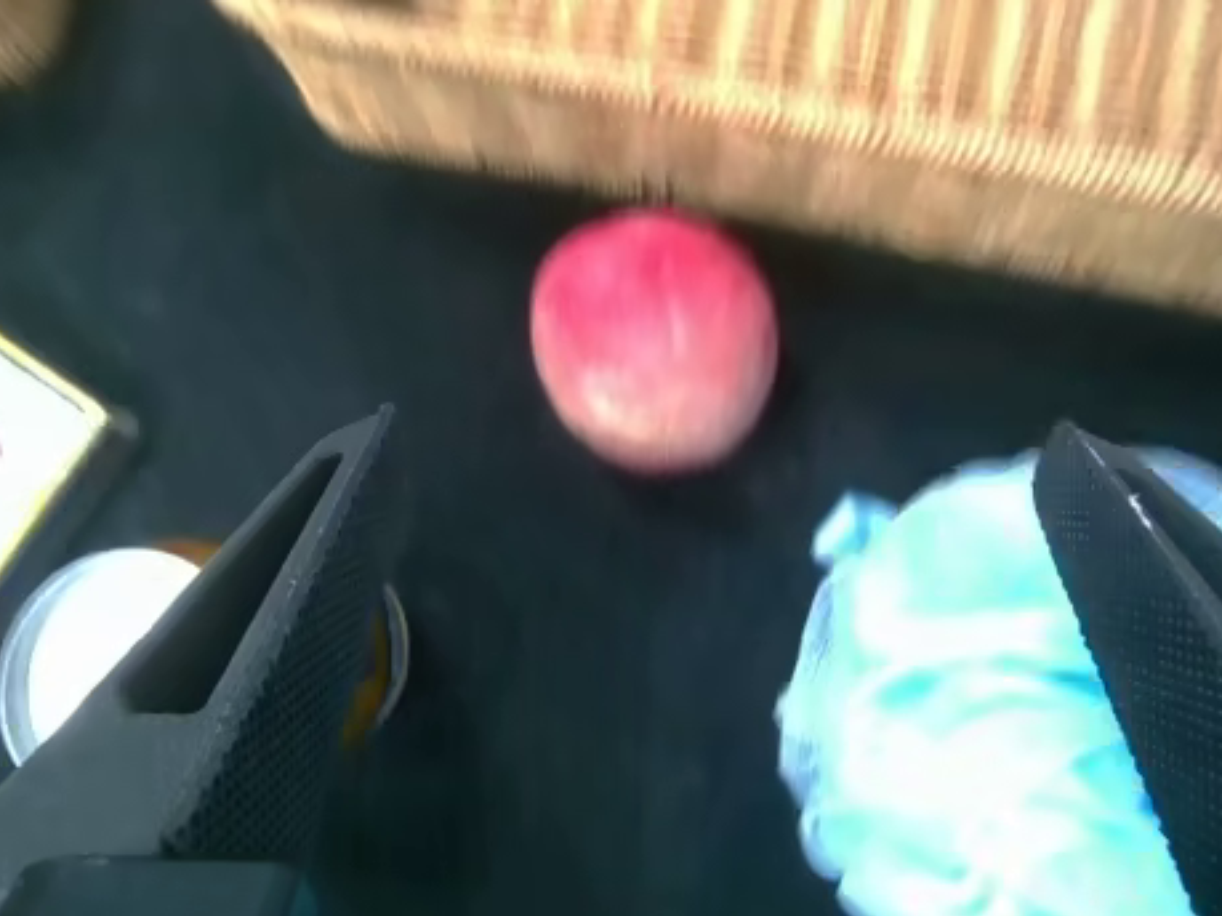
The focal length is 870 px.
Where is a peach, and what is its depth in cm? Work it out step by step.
Pixel: (656, 339)
Endpoints: (653, 209), (653, 475)
Size in the image = 475 − 209 = 266 px
Actual size ≈ 7.1 cm
Depth = focal length × actual size ÷ size in the image = 870 × 7.1 ÷ 266 = 23.2 cm
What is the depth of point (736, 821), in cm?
26.3
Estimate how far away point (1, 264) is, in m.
0.294
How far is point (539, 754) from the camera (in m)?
0.268
